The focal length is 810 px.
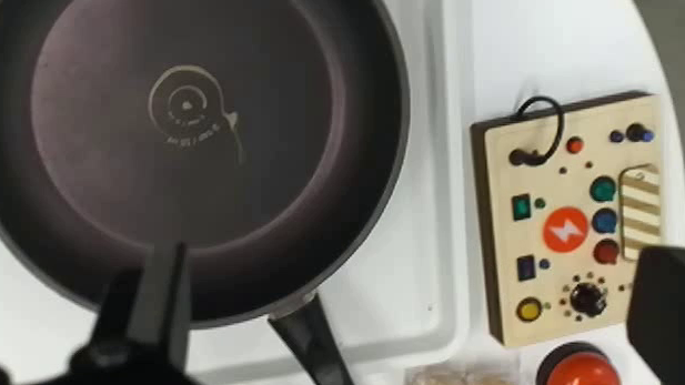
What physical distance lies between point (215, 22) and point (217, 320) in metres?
0.22

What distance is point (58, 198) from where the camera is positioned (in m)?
0.58

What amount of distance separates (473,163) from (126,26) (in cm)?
28.8

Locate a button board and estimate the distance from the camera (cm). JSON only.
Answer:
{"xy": [568, 223], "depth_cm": 66.6}

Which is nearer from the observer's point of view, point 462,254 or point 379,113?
point 379,113

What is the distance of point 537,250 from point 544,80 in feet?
0.44

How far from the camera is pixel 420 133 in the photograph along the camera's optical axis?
0.64 metres

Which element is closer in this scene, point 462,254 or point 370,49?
point 370,49

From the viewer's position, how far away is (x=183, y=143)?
1.956 feet

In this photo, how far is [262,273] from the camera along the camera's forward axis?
2.015 feet

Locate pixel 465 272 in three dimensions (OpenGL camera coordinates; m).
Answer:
(0.097, -0.064, -0.669)

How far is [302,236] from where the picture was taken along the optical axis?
618 millimetres

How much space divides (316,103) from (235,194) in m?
0.09

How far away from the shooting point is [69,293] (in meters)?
0.56

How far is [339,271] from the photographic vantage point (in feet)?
2.16

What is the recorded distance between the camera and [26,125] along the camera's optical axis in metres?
0.56

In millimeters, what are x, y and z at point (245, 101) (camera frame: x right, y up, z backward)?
(-72, 68, -600)
